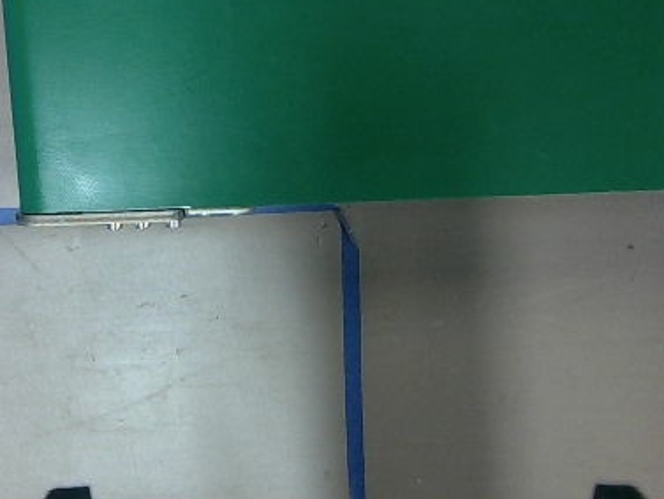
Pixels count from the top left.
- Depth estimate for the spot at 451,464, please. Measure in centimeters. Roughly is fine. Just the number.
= 50
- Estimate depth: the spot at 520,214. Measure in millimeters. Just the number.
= 472
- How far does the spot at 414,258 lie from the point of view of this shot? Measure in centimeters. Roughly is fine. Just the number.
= 47
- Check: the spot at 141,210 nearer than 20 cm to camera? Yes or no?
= no
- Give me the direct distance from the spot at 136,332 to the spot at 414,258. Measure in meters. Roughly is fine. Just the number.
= 0.17
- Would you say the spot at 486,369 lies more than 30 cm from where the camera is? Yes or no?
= yes
